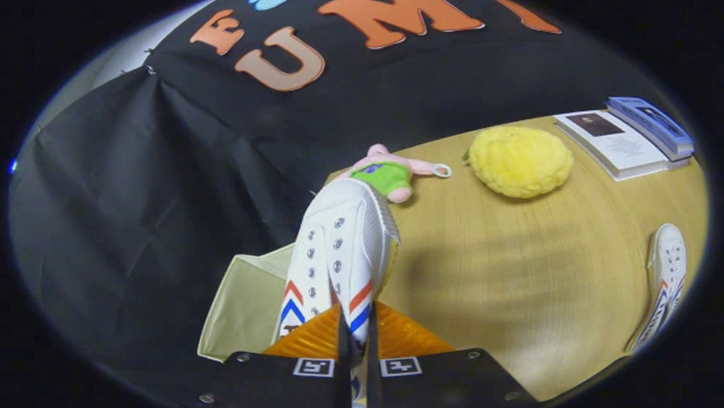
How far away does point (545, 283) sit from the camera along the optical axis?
0.22 meters

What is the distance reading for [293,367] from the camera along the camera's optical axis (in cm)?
6.2

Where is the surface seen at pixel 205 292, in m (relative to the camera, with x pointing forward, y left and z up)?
(0.673, 0.557, -0.348)

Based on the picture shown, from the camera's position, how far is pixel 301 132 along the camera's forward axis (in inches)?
29.63

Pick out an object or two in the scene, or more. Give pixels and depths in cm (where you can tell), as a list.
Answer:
- wooden table [529,279]: 23.6 cm
- white shoe [341,257]
- open cream storage box [241,301]
- yellow cushion [520,161]

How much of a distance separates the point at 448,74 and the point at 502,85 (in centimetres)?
13.7

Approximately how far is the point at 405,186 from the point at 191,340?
917 millimetres

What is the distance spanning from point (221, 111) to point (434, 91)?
712 mm

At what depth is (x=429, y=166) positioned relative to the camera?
0.48 m

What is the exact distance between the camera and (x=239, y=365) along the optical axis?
0.189 ft

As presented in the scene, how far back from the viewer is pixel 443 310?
0.955ft

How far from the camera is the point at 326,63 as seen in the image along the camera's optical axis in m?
0.53

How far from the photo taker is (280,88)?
2.031 ft

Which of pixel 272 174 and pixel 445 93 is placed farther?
pixel 272 174

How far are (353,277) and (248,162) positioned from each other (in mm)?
871

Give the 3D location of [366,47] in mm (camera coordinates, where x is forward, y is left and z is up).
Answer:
(465, -12, 434)

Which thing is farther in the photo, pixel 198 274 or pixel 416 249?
pixel 198 274

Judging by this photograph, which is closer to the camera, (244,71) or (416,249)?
(416,249)
